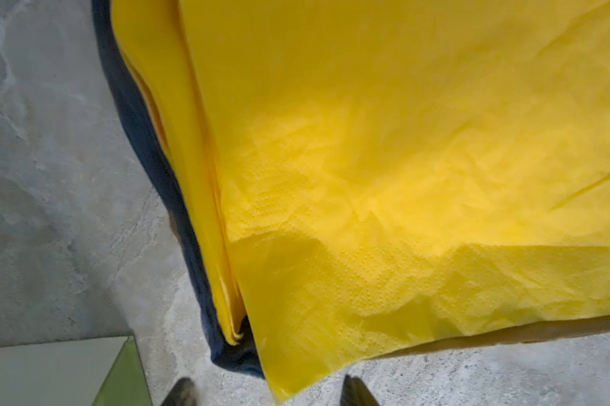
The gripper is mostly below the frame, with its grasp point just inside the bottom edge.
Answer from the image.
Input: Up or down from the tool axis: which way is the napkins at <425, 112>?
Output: up
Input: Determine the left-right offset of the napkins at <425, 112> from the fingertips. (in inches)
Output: 2.1 inches right
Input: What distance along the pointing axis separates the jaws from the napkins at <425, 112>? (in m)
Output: 0.051 meters
